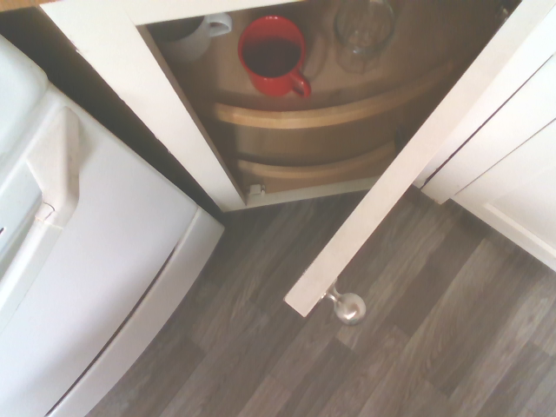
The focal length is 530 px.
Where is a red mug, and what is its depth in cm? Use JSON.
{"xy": [273, 55], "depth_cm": 76.4}
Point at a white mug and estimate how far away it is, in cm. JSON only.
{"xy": [195, 31], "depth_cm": 70.5}
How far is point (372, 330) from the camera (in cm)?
111.8
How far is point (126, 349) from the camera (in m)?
0.877
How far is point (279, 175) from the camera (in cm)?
102.8
